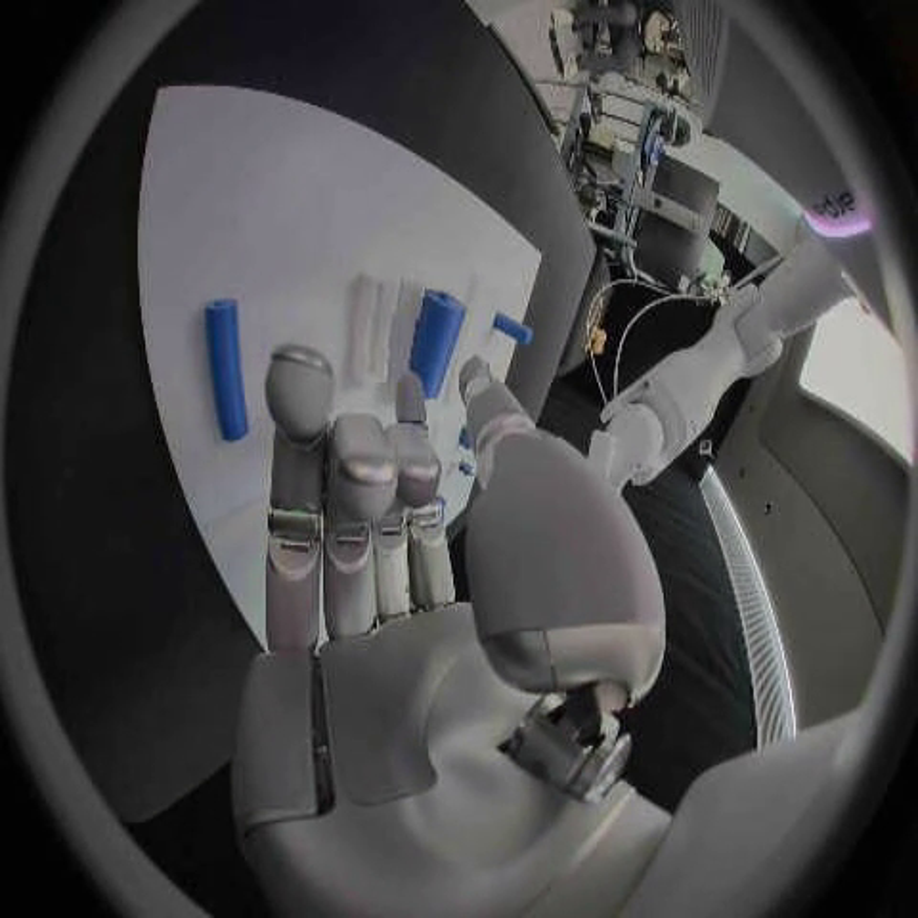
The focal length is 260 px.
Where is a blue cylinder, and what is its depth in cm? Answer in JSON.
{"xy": [440, 316], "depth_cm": 15.9}
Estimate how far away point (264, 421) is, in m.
0.12
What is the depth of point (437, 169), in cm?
13.0
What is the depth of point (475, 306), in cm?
23.2
